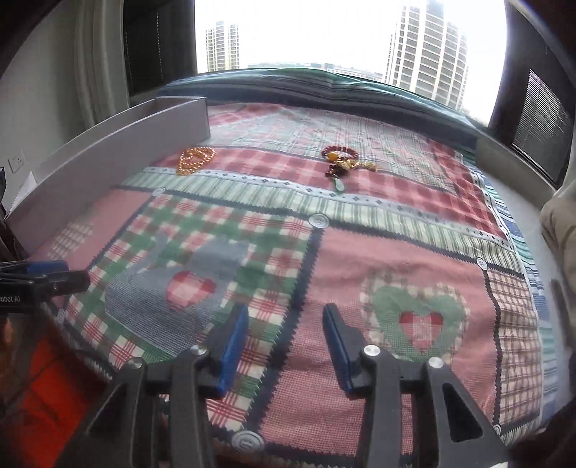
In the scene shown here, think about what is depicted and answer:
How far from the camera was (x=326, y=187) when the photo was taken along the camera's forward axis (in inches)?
12.00

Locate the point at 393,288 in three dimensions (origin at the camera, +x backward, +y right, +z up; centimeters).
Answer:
(-19.3, 10.6, -3.8)

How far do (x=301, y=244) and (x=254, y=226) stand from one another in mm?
57

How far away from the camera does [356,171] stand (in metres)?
0.334

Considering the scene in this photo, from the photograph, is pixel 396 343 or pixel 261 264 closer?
pixel 396 343

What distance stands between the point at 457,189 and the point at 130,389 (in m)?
0.521

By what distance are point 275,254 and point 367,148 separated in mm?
335

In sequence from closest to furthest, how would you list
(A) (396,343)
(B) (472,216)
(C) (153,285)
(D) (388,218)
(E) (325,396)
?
(E) (325,396) → (A) (396,343) → (C) (153,285) → (D) (388,218) → (B) (472,216)

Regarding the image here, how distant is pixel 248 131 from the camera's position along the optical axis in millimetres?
447

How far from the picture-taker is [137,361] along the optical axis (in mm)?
64

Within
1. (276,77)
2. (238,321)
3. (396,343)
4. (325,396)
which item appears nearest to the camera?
(238,321)

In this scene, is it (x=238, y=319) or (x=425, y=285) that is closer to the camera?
(x=238, y=319)

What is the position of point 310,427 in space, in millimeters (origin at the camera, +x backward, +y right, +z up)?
(-116, 18, -124)

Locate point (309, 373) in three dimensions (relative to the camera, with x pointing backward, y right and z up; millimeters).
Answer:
(-145, 19, -93)

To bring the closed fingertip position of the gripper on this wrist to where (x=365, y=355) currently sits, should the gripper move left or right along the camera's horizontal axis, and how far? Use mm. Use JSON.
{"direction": "right", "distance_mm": 29}

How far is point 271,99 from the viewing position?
0.589m

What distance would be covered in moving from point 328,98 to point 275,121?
0.665ft

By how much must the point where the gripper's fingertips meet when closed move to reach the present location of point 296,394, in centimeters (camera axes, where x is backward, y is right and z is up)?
(-0.4, 0.8, -6.8)

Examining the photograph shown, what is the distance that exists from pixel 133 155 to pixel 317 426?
471mm

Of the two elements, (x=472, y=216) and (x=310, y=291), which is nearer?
(x=310, y=291)

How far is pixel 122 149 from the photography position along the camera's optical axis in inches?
11.48

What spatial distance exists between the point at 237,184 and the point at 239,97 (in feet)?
1.716

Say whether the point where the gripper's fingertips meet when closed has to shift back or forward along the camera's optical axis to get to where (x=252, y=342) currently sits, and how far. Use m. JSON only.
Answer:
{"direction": "forward", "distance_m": 0.029}

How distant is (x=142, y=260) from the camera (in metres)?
0.207

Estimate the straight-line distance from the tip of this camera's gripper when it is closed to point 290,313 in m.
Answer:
0.052

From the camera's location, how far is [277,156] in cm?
36.3

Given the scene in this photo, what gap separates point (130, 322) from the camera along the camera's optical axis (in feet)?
0.519
